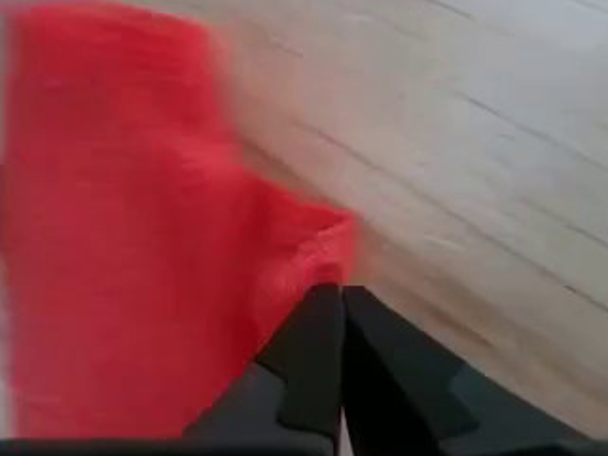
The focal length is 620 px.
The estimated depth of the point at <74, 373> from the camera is 13 cm.
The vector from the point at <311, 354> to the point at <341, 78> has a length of 6 cm.
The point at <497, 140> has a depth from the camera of 10 cm.
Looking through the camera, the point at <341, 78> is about 11 cm away.
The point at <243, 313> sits 12 cm from the camera.
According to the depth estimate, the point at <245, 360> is 12 cm from the camera.
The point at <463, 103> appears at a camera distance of 10 cm.
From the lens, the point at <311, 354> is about 8 cm away.
